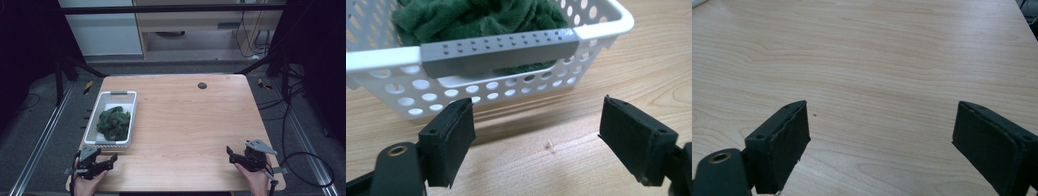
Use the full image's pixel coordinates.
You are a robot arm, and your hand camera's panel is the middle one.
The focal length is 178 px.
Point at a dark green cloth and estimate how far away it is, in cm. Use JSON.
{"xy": [476, 15], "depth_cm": 15.0}
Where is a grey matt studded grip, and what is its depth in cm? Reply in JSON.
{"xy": [501, 50], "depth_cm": 8.6}
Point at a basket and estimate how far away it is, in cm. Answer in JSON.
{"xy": [395, 57], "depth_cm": 7.7}
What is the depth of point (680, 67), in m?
0.20
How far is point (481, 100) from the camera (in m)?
0.14
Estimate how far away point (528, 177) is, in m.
0.12
